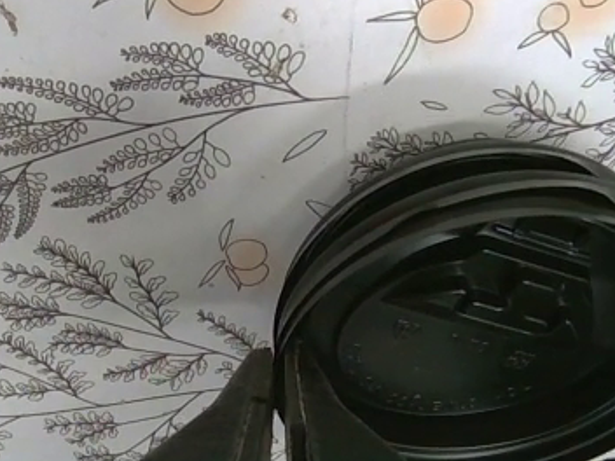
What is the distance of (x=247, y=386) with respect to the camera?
117 mm

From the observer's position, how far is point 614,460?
0.228m

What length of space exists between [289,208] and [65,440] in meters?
0.093

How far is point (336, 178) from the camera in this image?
15.2 cm

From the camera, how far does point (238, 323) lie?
0.170m

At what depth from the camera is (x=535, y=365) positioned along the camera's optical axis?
0.164 meters

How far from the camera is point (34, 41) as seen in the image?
0.126 meters

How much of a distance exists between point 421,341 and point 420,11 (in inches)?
2.83

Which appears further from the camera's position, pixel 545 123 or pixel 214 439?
pixel 545 123

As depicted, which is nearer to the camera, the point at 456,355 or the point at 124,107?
the point at 124,107

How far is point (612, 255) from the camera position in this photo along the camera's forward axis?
14.6 cm

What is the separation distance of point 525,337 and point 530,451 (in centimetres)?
3.2

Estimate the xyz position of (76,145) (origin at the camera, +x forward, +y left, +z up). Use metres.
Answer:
(0.138, 0.047, 0.017)

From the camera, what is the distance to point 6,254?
14.9 cm

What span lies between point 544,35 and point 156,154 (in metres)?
0.082

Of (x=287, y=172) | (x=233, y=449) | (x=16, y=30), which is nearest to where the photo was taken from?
(x=233, y=449)

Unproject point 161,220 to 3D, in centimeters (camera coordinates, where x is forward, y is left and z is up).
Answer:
(15.1, 3.2, 0.2)

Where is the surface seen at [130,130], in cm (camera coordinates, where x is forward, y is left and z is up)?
(13.8, 3.6, 2.0)

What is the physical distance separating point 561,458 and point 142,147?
0.415 ft

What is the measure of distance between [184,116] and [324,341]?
0.058m

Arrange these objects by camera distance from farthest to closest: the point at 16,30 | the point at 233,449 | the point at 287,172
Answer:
the point at 287,172
the point at 16,30
the point at 233,449

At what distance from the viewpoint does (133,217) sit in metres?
0.149
